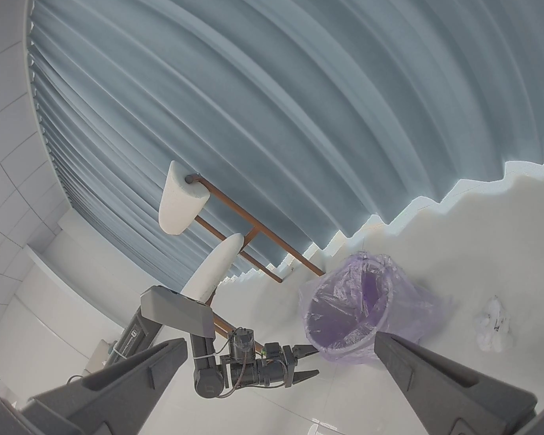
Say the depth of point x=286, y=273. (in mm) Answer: About 1199 millimeters.
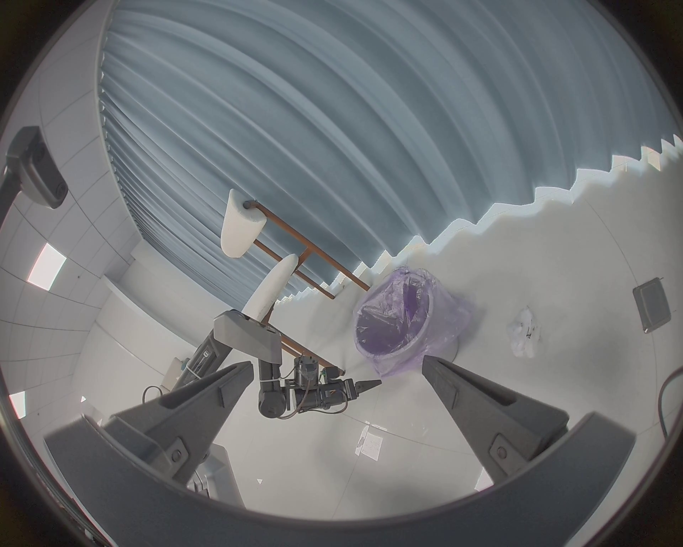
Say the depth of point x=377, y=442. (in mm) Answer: About 426 millimeters.
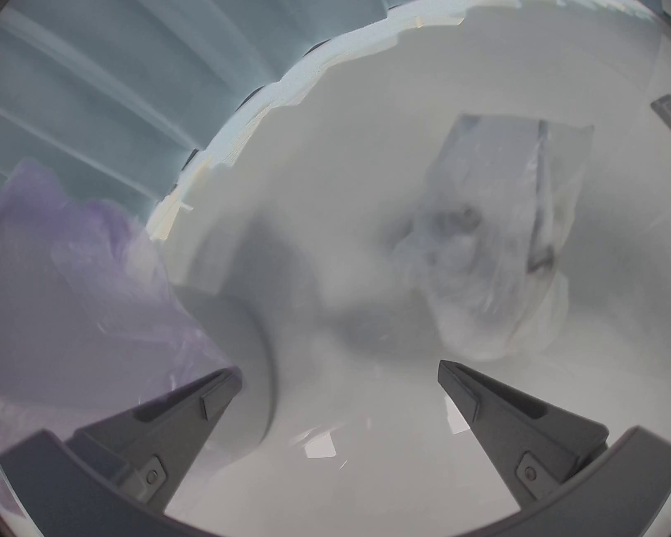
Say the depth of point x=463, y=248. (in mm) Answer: About 92 millimeters.
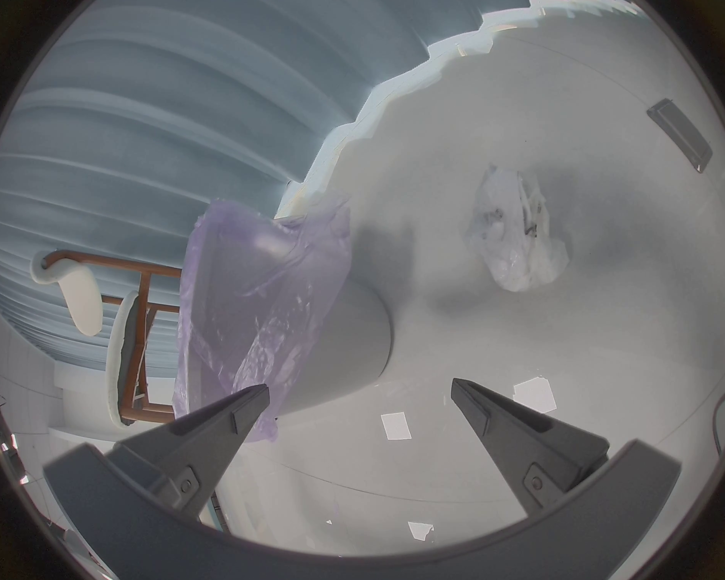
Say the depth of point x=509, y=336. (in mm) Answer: About 168 millimeters.
